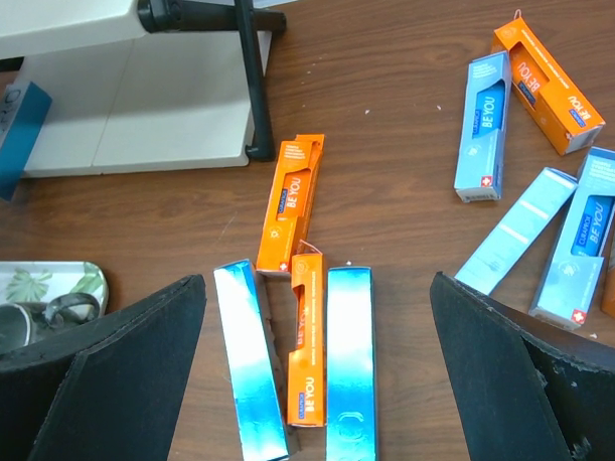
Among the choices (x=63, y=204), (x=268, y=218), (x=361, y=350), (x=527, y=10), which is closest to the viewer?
(x=361, y=350)

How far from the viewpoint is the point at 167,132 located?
53.5 cm

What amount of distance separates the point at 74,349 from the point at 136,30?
11.99 inches

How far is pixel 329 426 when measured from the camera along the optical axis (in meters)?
0.324

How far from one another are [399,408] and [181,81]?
0.501 m

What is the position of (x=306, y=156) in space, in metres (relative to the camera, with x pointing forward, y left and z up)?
(0.456, 0.001, 0.085)

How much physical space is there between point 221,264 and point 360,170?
0.196 meters

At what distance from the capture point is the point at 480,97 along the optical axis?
41.6 centimetres

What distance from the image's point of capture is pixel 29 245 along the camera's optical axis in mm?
569

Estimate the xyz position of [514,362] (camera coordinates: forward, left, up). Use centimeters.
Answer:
(8.4, -4.5, -2.9)

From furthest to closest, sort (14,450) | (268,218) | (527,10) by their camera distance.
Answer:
(527,10) → (268,218) → (14,450)

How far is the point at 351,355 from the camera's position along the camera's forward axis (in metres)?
0.340

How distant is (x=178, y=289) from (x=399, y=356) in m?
0.299

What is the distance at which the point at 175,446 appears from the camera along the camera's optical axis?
407mm

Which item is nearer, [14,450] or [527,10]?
[14,450]

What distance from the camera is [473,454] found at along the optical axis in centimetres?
10.7

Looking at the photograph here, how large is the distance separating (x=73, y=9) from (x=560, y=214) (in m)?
0.468

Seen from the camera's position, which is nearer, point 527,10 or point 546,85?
point 546,85

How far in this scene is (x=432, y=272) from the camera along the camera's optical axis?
0.396 meters

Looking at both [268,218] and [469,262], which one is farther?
[268,218]

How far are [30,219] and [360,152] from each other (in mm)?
490

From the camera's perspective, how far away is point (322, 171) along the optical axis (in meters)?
0.475

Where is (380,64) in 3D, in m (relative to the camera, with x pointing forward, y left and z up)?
(0.509, -0.095, 0.214)
